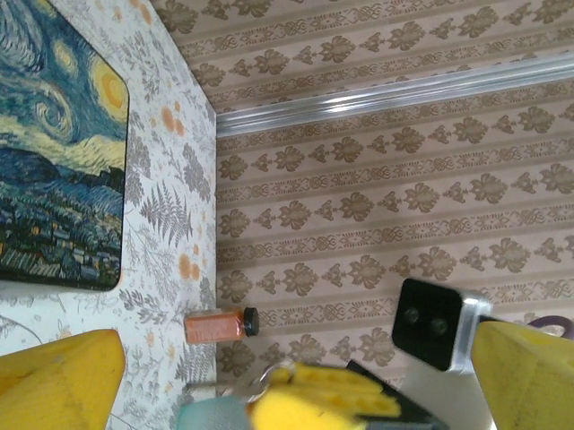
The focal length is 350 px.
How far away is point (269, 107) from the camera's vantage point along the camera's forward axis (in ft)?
2.731

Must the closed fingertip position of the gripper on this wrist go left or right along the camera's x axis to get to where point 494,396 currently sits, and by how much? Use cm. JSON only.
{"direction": "right", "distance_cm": 4.9}

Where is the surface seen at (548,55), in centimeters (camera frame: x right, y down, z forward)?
(56.1, -34.7, 75.2)

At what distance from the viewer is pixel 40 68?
20.6 centimetres

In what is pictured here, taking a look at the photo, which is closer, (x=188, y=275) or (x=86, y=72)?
(x=86, y=72)

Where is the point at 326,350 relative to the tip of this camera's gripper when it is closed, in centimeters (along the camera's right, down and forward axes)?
(6.7, 22.0, 56.1)

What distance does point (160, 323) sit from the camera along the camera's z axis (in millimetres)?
458

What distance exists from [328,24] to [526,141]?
1.572 ft

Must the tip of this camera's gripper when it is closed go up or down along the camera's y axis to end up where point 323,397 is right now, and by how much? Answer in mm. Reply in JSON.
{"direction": "down", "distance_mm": 36}

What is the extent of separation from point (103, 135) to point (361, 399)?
0.798 ft

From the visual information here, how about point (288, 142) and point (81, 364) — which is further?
point (288, 142)

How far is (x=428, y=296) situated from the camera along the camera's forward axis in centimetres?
18.1

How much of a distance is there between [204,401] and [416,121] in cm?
69.6

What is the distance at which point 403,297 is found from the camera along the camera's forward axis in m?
0.195

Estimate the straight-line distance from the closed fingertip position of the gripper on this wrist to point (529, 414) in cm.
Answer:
5.3

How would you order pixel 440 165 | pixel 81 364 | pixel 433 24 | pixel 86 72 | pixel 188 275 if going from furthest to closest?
1. pixel 440 165
2. pixel 433 24
3. pixel 188 275
4. pixel 86 72
5. pixel 81 364

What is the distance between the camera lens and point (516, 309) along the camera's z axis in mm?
627

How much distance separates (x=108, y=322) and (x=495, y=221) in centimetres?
68.6

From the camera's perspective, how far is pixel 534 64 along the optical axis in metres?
0.756

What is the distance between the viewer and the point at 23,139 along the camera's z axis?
188mm

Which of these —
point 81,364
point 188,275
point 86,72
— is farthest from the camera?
point 188,275

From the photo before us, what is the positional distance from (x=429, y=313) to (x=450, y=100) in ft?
2.465

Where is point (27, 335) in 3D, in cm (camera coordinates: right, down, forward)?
(-20.3, 9.3, 26.8)

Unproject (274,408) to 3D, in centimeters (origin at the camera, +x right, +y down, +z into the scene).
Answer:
(-0.5, 7.0, 12.5)

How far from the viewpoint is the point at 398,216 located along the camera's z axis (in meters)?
0.724

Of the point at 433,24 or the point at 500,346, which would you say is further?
the point at 433,24

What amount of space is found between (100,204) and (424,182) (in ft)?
2.140
